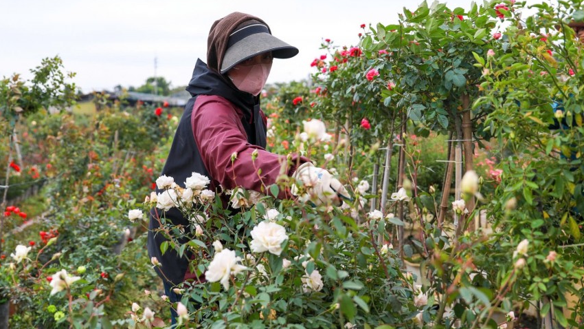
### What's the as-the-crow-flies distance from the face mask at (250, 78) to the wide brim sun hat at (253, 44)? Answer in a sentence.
The straight-line distance between the face mask at (250, 78) and the wide brim sun hat at (253, 44) is 0.4 ft.

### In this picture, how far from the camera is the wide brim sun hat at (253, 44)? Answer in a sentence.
The range from the camera to the wide brim sun hat at (253, 44) is 7.3 ft.

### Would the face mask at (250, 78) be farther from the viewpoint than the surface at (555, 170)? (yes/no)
yes

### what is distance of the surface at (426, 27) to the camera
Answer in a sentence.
The surface at (426, 27) lies at roughly 7.1 ft from the camera.

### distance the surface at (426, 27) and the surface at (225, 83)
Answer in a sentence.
A string stretched from the surface at (426, 27) to the surface at (225, 83) would measure 2.2 ft.

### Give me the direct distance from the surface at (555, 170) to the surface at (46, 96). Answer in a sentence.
The segment joining the surface at (555, 170) and the surface at (46, 96) has a length of 10.5 ft.

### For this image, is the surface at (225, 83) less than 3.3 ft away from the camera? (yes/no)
no

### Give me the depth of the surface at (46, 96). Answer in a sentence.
Measured from the camera, the surface at (46, 96) is 13.4 ft away.

